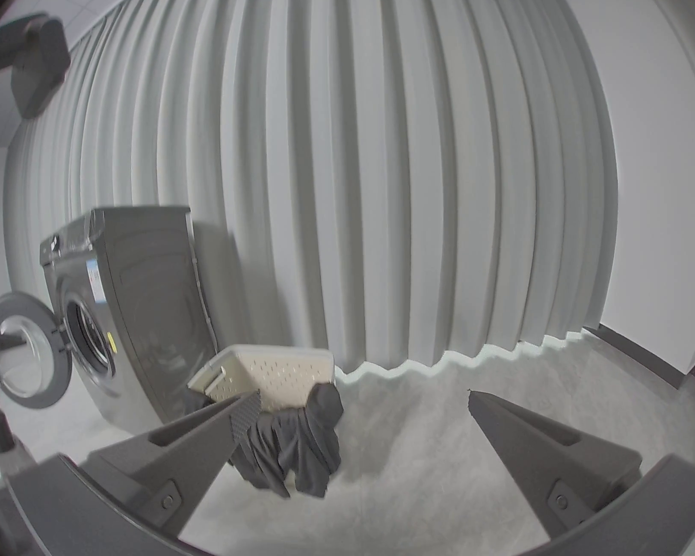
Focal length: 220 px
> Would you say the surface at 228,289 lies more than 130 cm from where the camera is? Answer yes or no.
no
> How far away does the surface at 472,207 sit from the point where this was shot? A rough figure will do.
I'd estimate 84 cm.
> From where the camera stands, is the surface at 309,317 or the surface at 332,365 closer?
Pretty sure it's the surface at 332,365.
